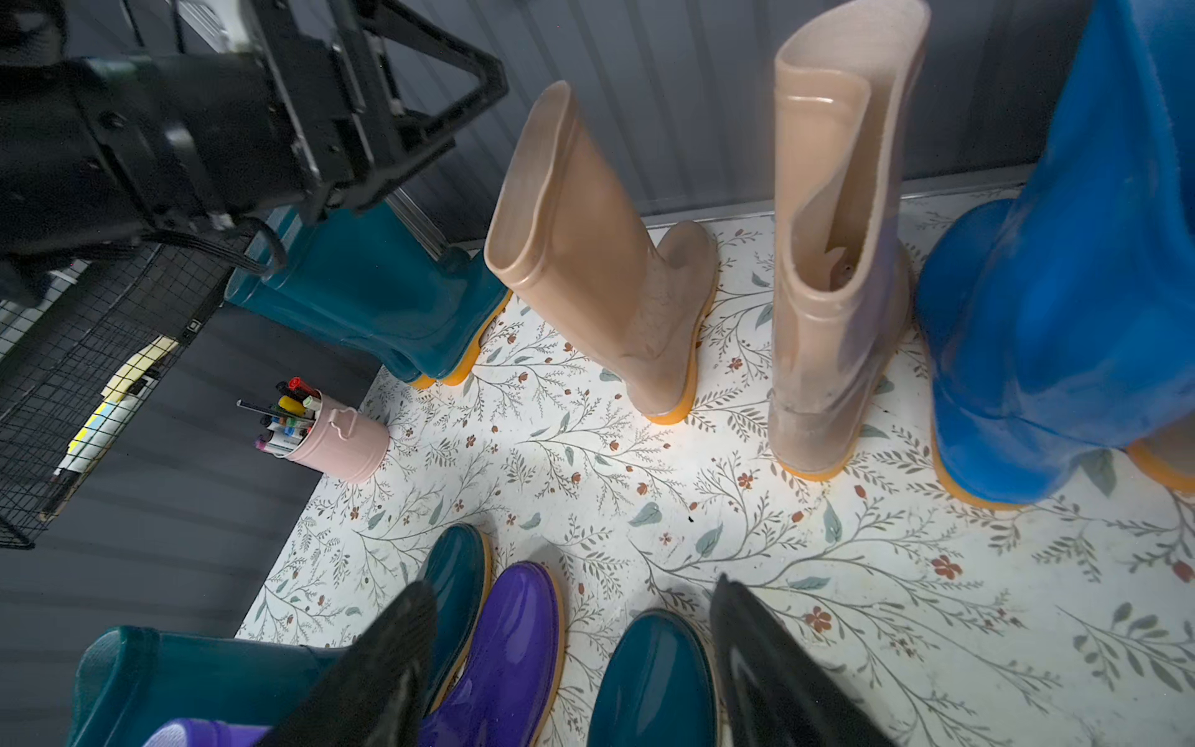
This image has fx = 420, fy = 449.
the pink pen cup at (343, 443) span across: 10.5 centimeters
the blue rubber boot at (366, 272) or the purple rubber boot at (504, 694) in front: the purple rubber boot
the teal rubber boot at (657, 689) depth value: 29.3 centimeters
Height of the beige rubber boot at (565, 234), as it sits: 26.9 centimeters
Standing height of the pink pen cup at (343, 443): 10.2 centimeters
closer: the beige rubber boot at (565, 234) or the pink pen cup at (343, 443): the beige rubber boot
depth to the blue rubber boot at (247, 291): 45.5 centimeters
